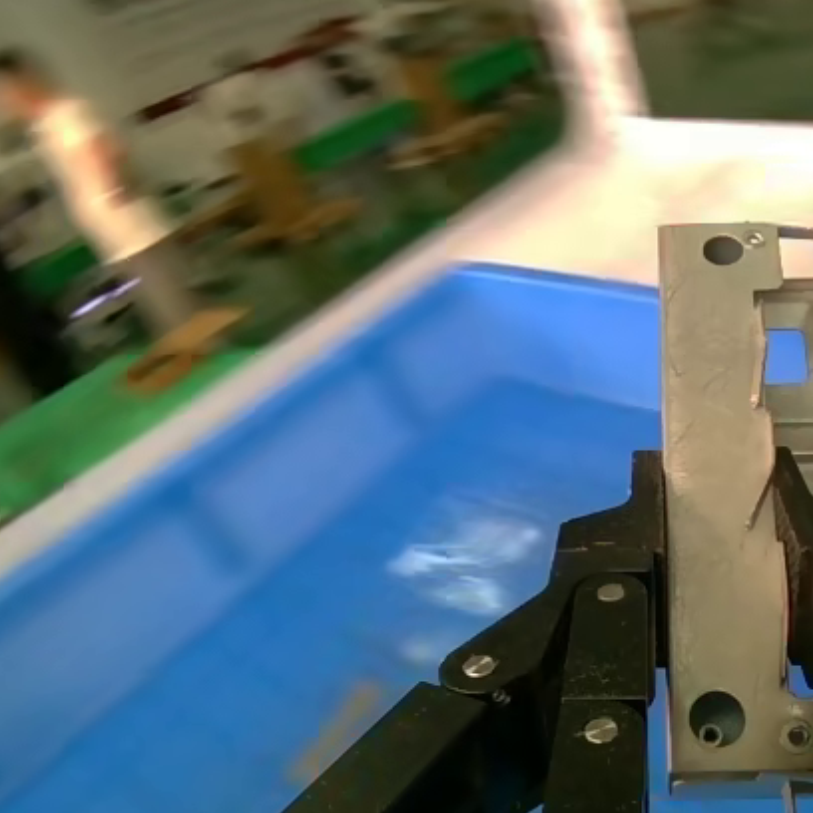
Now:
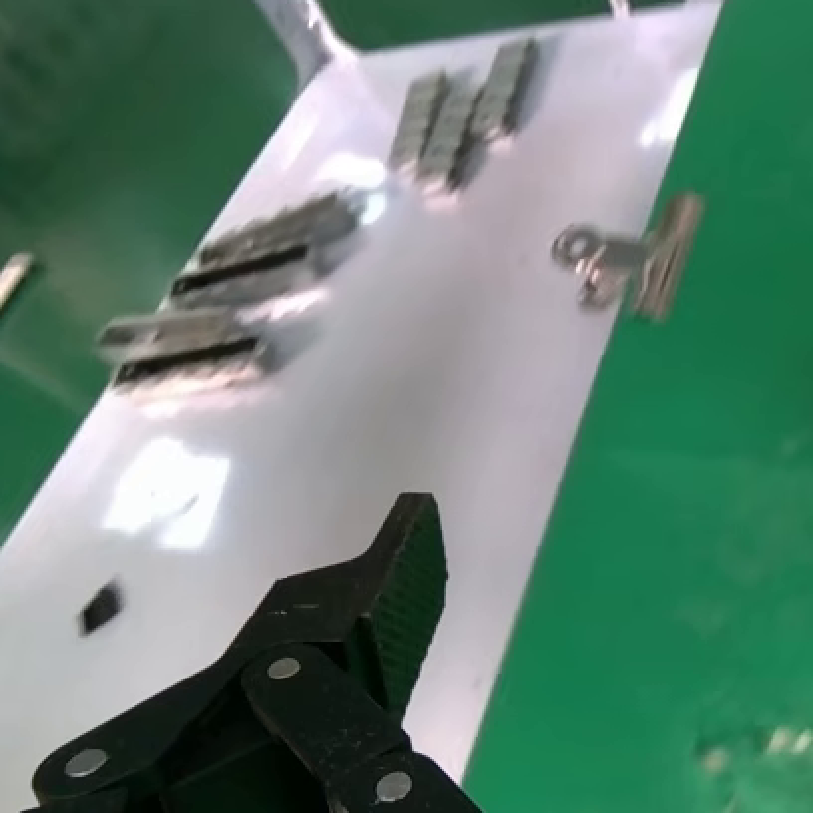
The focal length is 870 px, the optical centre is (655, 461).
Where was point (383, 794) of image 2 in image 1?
on the gripper
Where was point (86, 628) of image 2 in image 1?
out of view
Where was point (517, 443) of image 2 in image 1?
out of view
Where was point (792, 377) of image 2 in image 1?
out of view
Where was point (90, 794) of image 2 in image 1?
on the gripper
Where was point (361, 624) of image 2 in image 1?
on the gripper
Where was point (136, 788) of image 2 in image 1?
on the gripper
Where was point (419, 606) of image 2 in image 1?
on the gripper
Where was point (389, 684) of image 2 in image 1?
on the gripper
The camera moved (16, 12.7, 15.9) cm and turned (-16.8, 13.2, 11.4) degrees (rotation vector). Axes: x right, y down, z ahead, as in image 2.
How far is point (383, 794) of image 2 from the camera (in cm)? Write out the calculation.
Same point in image 1: it moves with the camera, so can't triangulate
Depth ≈ 8.5 cm
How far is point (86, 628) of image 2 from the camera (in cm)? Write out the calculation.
Same point in image 1: out of view, so can't triangulate
Depth ≈ 51.7 cm
